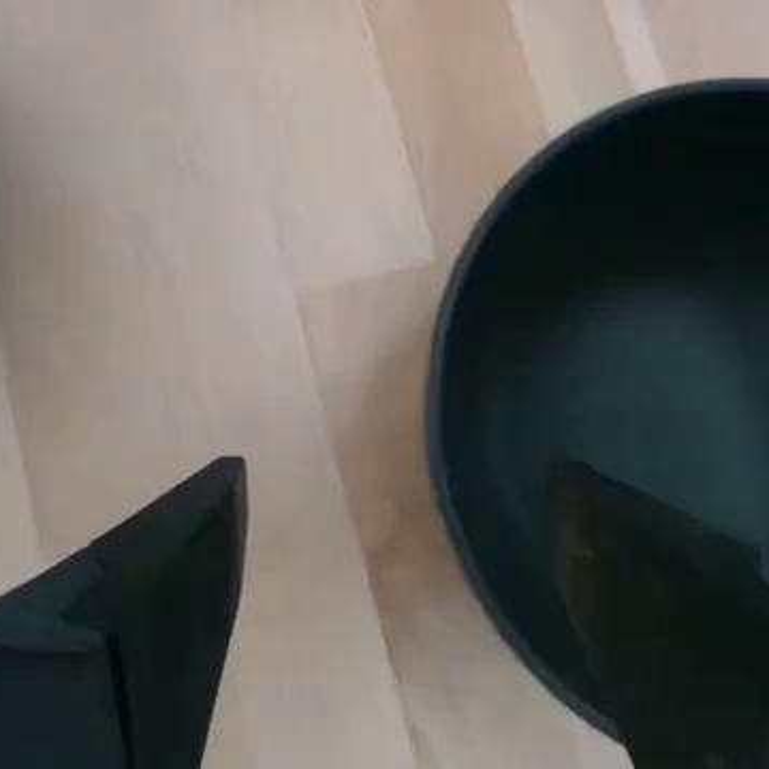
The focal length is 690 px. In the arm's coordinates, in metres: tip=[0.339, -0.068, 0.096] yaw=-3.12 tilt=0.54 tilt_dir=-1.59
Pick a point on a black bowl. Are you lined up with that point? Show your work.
Black bowl: at (723, 323)
Going straight down, the gripper lands at: (351, 503)
Error right in the picture ≈ 0.112 m
Error up in the picture ≈ 0.055 m
Picture right, in the arm's axes = (cos(yaw), sin(yaw)) = (cos(-3.12), sin(-3.12)) = (-1.000, -0.022)
Picture up, in the arm's axes = (-sin(yaw), cos(yaw)) = (0.022, -1.000)
Move = error right × picture right + error up × picture up = 0.112 × (-1.000, -0.022) + 0.055 × (0.022, -1.000) = (-0.111, -0.057) m
New position = tip + move = (0.339, -0.068) + (-0.111, -0.057) = (0.228, -0.125) m
Length of the move = √((-0.111)² + (-0.057)²) = 0.125 m
Lined up (within 0.02 m)? 0.125 ≥ 0.02, so no
